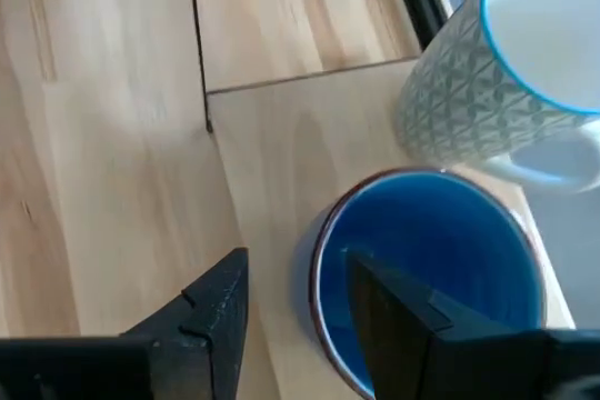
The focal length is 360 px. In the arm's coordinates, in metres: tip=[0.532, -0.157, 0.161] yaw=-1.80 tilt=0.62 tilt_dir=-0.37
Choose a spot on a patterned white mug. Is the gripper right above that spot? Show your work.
Patterned white mug: at (505, 77)
Spot straight below the gripper: (263, 278)
Gap right in the image ≈ 0.090 m
Gap up in the image ≈ 0.077 m
Image right, in the arm's axes = (cos(yaw), sin(yaw)) = (cos(-1.80), sin(-1.80)) = (-0.227, -0.974)
Image up, in the arm's axes = (-sin(yaw), cos(yaw)) = (0.974, -0.227)
Move = gap right · image right + gap up · image up = 0.090 · (-0.227, -0.974) + 0.077 · (0.974, -0.227) = (0.055, -0.105) m
Goal = tip + move = (0.532, -0.157) + (0.055, -0.105) = (0.587, -0.262) m
Length of the move = √(0.055² + (-0.105)²) = 0.119 m
Lined up (within 0.02 m)? 0.119 ≥ 0.02, so no
